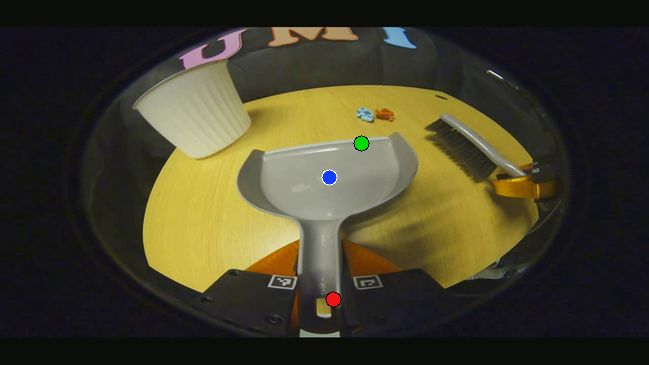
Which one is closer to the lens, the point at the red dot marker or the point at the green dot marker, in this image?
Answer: Between the point at the red dot marker and the point at the green dot marker, the one closer to the camera is the point at the red dot marker.
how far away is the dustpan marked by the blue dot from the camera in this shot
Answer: The dustpan marked by the blue dot has a depth from the camera of 18.9 centimetres.
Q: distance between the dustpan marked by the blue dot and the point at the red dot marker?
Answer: Straight-line distance, the dustpan marked by the blue dot to the point at the red dot marker: 14.5 centimetres.
